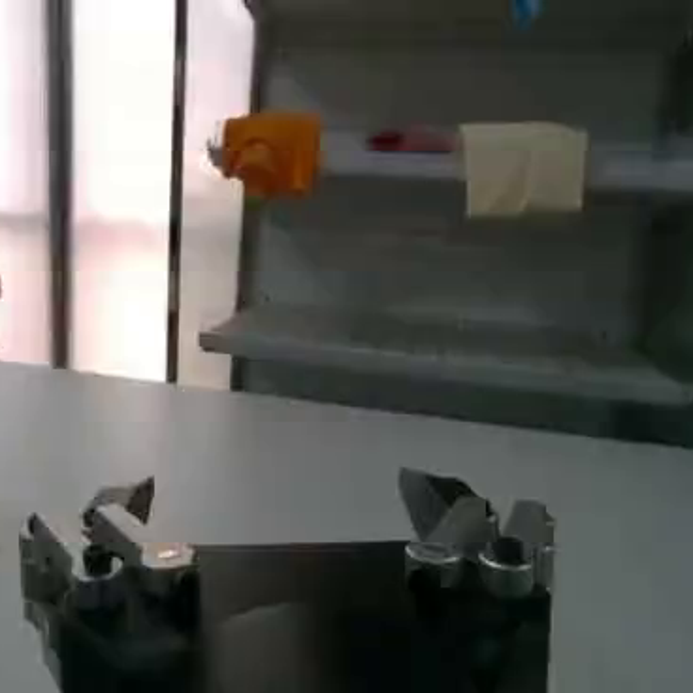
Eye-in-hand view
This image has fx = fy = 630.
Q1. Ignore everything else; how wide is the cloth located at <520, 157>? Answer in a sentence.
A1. The true width of the cloth located at <520, 157> is 19.5 cm.

